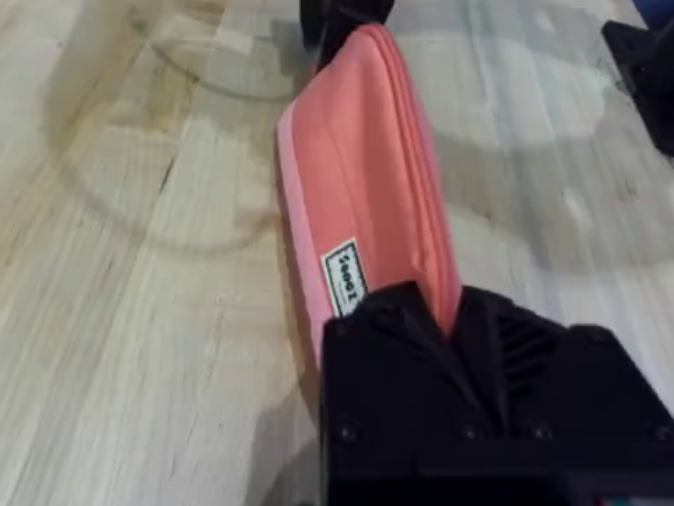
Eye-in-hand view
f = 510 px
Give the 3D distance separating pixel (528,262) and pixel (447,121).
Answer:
~13.3 cm
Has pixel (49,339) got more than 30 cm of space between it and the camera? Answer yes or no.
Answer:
no
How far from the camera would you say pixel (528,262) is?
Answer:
~33.7 cm
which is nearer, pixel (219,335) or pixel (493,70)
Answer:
pixel (219,335)
